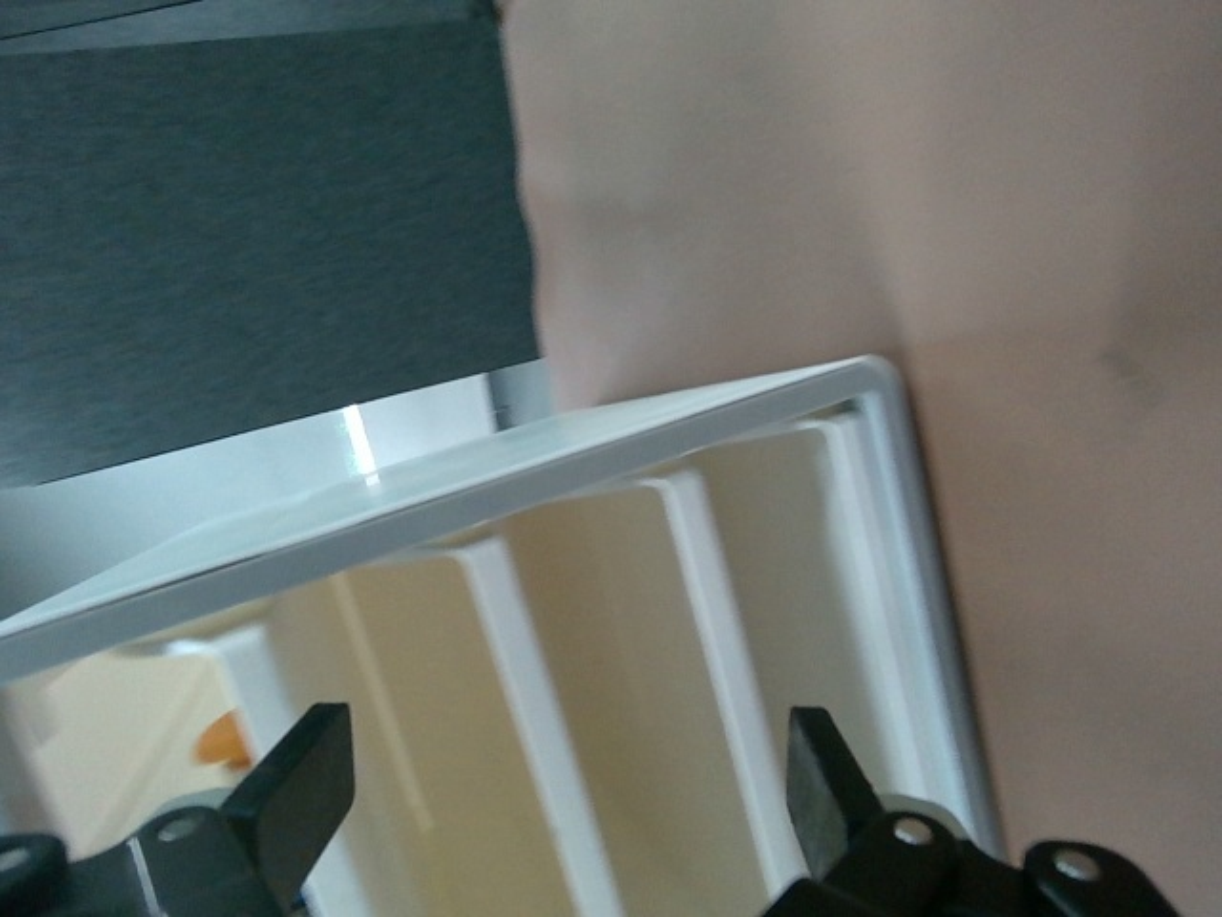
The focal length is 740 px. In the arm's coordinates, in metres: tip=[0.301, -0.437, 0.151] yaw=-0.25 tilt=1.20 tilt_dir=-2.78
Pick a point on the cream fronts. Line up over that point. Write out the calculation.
Cream fronts: at (613, 648)
Spot straight below the gripper: (1064, 527)
Offset right in the image ≈ -0.073 m
Offset up in the image ≈ -0.070 m
Image right, in the arm's axes = (cos(yaw), sin(yaw)) = (cos(-0.25), sin(-0.25)) = (0.969, -0.247)
Image up, in the arm's axes = (-sin(yaw), cos(yaw)) = (0.247, 0.969)
Move = offset right · image right + offset up · image up = -0.073 · (0.969, -0.247) + (-0.070) · (0.247, 0.969) = (-0.088, -0.050) m
New position = tip + move = (0.301, -0.437) + (-0.088, -0.050) = (0.213, -0.487) m
Length of the move = √((-0.088)² + (-0.050)²) = 0.101 m
Already lined up (within 0.02 m)? 0.101 ≥ 0.02, so no
